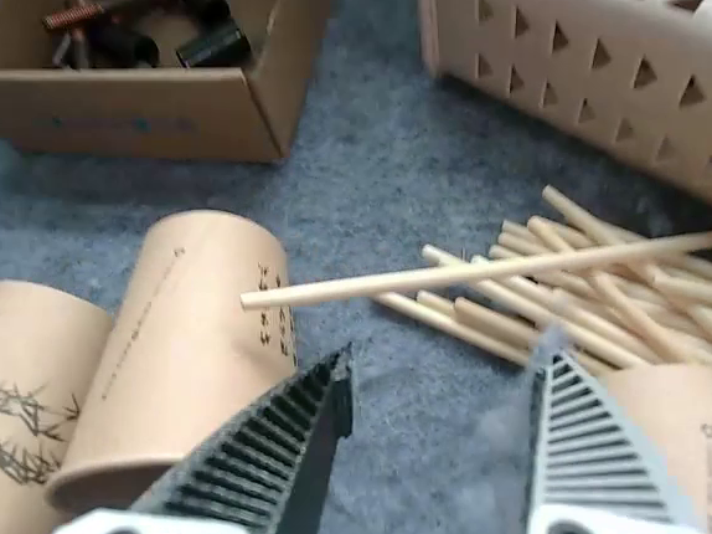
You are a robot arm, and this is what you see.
1. Depth check: is point <692, 14> in front of point <221, 133> from the camera's point of view? Format: JSON
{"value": true}
2. Find the distance between point <52, 128> and the camera. [centimeters] Format: JSON
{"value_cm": 27.4}
3. what's the real distance point <52, 128> to point <138, 333>
[centimeters] Format: JSON
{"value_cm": 16.3}
4. depth of point <663, 178>
[centimeters] Format: JSON
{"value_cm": 22.1}
5. How far off is point <681, 391> from point <221, 133>? [centimeters] Format: JSON
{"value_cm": 20.2}
6. In three-dimensional space, how far apart are point <692, 14> and point <385, 359>? [centimeters] Format: JSON
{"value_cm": 14.8}
